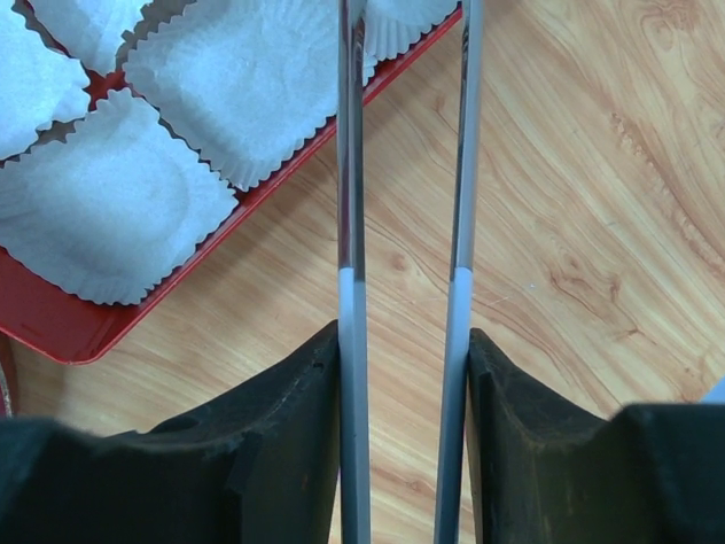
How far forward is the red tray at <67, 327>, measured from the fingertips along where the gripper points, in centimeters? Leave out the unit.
2.2

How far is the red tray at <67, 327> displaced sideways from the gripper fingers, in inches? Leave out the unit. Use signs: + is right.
-5.2

